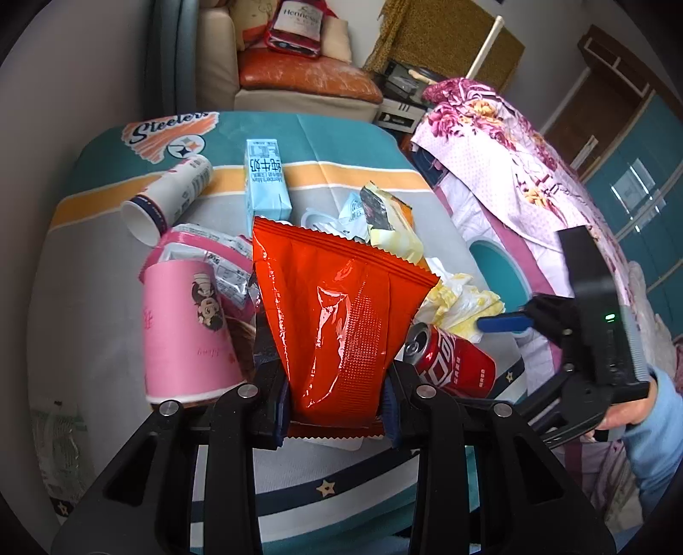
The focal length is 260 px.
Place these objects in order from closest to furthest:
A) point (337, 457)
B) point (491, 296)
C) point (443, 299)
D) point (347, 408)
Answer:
1. point (347, 408)
2. point (337, 457)
3. point (443, 299)
4. point (491, 296)

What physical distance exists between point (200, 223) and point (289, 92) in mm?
861

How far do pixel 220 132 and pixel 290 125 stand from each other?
12.0cm

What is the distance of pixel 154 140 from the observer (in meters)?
0.288

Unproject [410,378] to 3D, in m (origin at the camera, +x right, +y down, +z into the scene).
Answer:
(0.028, 0.037, 0.087)

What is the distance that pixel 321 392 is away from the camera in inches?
3.36

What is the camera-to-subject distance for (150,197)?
0.622 feet

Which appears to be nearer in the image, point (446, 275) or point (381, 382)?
point (381, 382)

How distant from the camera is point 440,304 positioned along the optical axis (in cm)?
21.9

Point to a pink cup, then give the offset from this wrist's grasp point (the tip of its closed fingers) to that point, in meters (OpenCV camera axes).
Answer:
[183,329], offset (-0.086, -0.005, 0.000)

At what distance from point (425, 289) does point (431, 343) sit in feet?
0.385

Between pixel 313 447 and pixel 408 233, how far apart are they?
21.7 cm

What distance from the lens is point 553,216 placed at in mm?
433

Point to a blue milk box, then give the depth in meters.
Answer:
(264, 179), 0.243 meters

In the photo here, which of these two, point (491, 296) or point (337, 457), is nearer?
point (337, 457)

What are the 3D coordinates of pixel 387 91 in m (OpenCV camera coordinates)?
(0.341, -1.184, 1.333)

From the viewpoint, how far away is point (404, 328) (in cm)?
9.7

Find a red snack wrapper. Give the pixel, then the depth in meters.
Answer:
(337,324), 0.093 meters

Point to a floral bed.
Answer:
(512, 170)

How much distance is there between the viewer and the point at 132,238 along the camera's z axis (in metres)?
0.215

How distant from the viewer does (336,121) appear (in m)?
0.450

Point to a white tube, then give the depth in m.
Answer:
(170,192), 0.208 m
